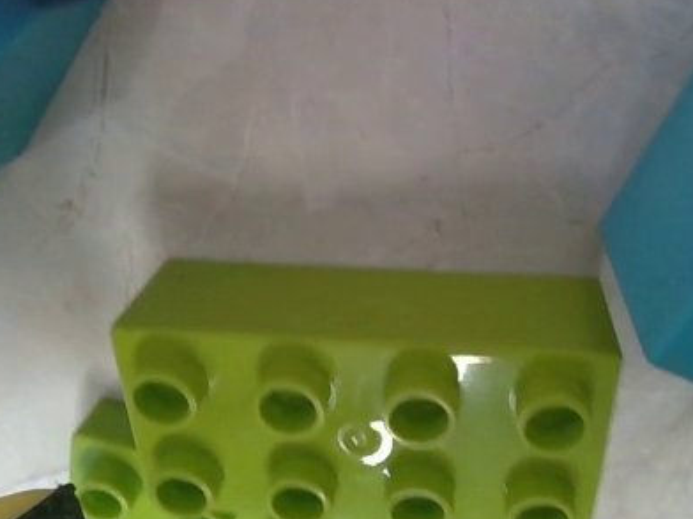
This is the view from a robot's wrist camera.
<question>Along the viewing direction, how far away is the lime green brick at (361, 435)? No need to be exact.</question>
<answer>The lime green brick at (361, 435) has a depth from the camera of 9 cm.</answer>
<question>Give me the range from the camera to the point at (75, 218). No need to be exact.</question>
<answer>The scene depth at the point at (75, 218) is 10 cm.</answer>
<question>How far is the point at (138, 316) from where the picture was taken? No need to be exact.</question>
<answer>From the lens, the point at (138, 316) is about 9 cm away.</answer>
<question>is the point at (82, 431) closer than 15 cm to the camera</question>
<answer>yes</answer>
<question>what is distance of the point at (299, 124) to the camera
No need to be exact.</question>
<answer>The scene depth at the point at (299, 124) is 9 cm.</answer>
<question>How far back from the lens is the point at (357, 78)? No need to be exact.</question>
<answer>In this image, the depth of the point at (357, 78) is roughly 9 cm.</answer>
